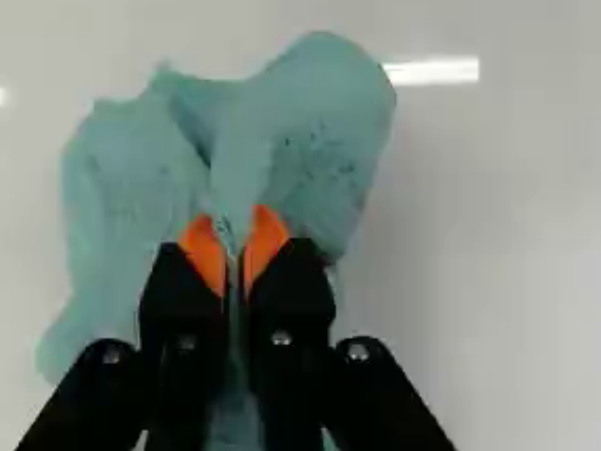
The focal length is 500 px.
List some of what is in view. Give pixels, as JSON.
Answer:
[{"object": "green towel", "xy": [307, 122]}]

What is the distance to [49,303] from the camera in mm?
284

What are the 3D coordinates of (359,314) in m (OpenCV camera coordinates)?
(0.032, 0.048, 0.303)

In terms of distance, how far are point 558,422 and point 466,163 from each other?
0.15 meters

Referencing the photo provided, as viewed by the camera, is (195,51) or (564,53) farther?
(564,53)

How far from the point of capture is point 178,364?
12.5cm

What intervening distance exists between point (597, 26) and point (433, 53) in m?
0.11

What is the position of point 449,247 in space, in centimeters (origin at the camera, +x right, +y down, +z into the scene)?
(8.5, 1.1, 31.3)

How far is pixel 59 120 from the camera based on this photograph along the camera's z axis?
29.6 centimetres

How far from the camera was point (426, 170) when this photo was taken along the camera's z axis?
317mm

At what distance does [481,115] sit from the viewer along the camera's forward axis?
325 mm

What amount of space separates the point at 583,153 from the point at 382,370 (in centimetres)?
26.4

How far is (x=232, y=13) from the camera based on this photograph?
1.037 ft

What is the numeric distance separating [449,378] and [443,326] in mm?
27

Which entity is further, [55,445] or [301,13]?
[301,13]

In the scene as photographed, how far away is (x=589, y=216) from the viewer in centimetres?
32.5

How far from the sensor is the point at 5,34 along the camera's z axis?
0.30 meters
